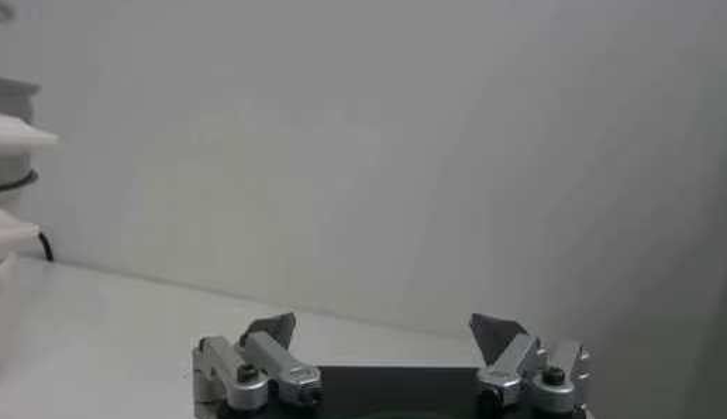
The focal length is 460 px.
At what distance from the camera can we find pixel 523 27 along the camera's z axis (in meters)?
0.50

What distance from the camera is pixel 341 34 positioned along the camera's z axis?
0.52 meters

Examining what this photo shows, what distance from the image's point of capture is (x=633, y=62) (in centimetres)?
49.6

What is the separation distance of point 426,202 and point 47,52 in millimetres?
506

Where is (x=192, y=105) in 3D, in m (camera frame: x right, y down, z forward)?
(-0.205, -0.125, 0.552)

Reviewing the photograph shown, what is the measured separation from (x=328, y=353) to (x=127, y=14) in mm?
464

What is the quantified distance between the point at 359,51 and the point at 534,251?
30.6cm

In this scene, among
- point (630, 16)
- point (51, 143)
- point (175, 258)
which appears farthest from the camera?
point (175, 258)

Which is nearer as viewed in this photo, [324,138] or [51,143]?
[51,143]

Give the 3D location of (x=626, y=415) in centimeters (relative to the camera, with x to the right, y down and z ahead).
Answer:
(32.7, 25.6, 56.7)

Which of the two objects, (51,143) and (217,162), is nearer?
(51,143)

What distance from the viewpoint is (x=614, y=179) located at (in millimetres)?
518

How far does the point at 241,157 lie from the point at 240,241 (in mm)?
103

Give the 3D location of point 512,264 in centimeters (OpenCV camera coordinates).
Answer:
(17.5, 6.5, 54.2)

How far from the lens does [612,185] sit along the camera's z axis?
1.704ft

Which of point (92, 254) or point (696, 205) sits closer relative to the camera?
point (696, 205)

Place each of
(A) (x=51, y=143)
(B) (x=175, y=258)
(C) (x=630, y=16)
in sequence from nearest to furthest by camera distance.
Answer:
(A) (x=51, y=143)
(C) (x=630, y=16)
(B) (x=175, y=258)

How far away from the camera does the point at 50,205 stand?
1.896ft

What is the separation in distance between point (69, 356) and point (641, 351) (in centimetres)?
61.1

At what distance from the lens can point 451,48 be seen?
1.675 ft

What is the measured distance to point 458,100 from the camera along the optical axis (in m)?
0.52

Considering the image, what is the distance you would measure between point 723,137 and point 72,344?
69.1cm

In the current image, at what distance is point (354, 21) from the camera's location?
0.52 meters
